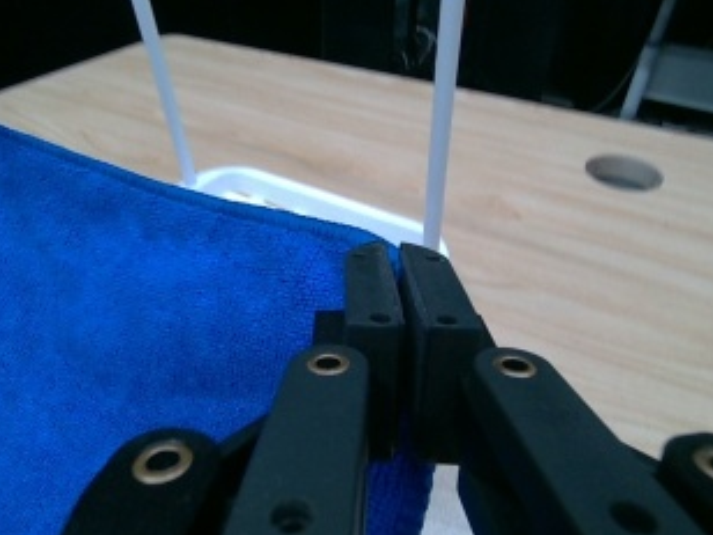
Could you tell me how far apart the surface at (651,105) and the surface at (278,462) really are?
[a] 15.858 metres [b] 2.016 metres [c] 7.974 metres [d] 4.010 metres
b
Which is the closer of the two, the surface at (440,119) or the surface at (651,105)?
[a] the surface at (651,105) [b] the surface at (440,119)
b
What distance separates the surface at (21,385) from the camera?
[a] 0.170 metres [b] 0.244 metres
a
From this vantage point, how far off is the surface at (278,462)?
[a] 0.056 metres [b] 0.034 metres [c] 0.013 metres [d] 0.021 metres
a
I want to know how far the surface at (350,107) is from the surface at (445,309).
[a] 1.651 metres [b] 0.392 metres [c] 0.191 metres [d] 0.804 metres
b
